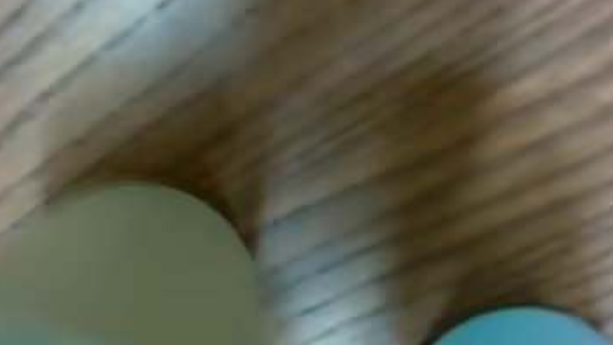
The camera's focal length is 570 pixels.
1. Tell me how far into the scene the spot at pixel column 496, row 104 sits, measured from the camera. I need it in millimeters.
Approximately 131 mm.
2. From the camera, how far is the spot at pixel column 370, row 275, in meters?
It's 0.148 m away.
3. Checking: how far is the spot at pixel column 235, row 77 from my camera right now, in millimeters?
The camera is 127 mm from the spot at pixel column 235, row 77.
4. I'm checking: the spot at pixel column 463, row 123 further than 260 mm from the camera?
No
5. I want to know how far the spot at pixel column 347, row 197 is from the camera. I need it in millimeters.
Its depth is about 139 mm.
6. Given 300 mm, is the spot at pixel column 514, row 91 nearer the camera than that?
Yes
